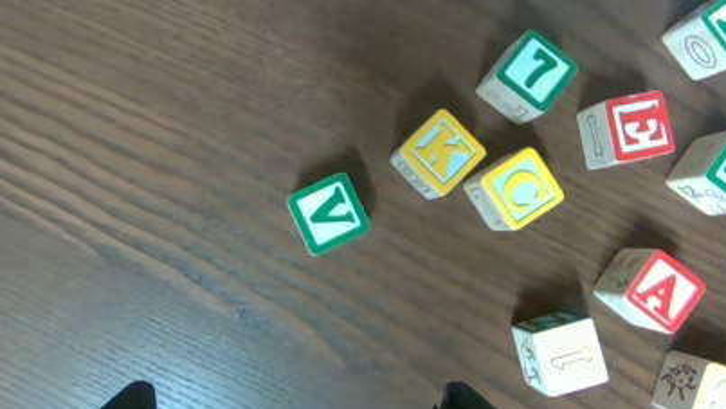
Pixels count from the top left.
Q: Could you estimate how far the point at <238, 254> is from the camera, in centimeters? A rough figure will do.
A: ~29 centimeters.
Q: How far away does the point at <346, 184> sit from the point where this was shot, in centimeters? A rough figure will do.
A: ~27 centimeters.
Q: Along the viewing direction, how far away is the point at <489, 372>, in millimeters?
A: ~306 millimeters.
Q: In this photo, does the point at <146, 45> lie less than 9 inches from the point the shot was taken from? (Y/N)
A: N.
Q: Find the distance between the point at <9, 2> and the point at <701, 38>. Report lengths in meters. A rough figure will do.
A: ~0.35 meters.
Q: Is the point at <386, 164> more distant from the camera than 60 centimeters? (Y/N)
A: N.
